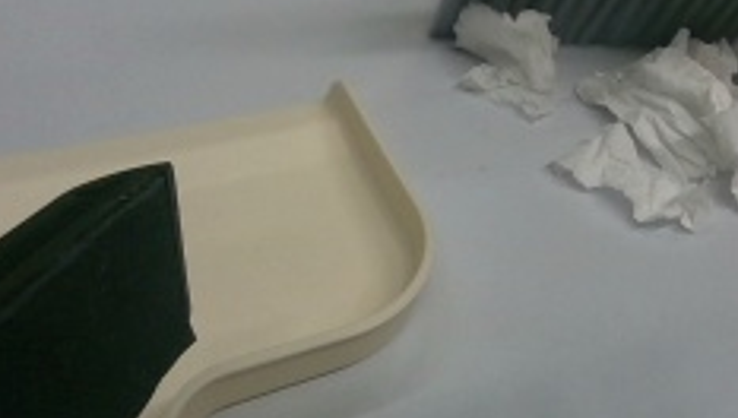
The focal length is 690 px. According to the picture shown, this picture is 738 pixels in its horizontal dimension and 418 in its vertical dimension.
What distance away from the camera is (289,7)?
0.963ft

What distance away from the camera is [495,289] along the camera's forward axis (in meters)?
0.198

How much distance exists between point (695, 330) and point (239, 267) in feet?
0.431

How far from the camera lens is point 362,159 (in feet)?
0.737

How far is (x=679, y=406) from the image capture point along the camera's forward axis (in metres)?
0.175

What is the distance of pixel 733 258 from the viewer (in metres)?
0.213

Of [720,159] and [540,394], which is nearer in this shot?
[540,394]

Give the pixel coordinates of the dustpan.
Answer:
[308,245]

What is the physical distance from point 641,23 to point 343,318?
191 mm

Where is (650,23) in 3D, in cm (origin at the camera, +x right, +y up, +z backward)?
(12.3, 8.1, -28.3)

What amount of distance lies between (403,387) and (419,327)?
1.8cm

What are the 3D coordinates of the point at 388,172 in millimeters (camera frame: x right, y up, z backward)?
(6, 11, -212)

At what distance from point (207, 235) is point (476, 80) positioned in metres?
0.124

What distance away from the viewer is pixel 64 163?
218mm

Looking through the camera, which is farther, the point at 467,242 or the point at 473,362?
the point at 467,242

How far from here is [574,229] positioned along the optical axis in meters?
0.216

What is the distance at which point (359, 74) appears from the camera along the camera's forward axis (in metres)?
0.265
